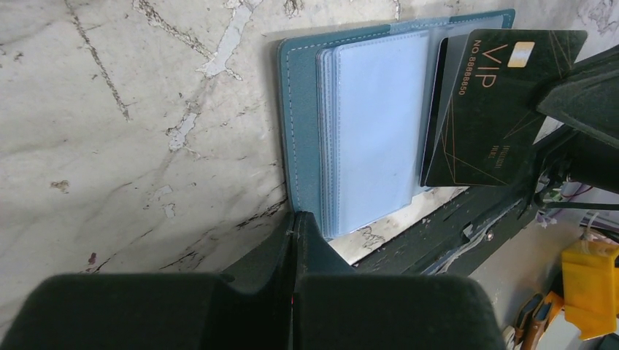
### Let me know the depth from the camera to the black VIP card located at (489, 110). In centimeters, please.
16.0 cm

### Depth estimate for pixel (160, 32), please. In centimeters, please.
9.2 cm

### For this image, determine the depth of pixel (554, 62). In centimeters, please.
14.6 cm

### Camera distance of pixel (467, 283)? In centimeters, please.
3.4 cm

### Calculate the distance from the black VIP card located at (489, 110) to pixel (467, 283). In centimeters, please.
15.4 cm

